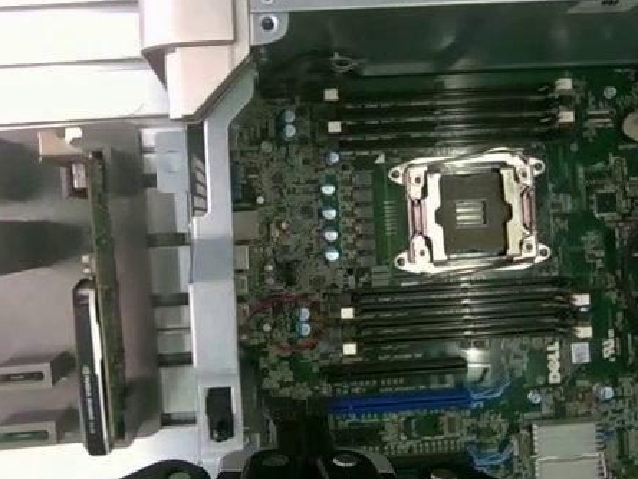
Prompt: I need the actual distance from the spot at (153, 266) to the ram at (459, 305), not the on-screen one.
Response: Approximately 0.201 metres.

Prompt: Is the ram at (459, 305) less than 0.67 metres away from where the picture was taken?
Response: Yes.

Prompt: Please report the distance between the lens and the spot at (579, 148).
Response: Approximately 0.380 metres.

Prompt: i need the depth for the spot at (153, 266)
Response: Approximately 0.372 metres.

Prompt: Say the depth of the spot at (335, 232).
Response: Approximately 0.355 metres.

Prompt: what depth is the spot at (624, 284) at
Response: Approximately 0.377 metres.

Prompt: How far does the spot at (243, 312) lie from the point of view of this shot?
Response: Approximately 0.346 metres.

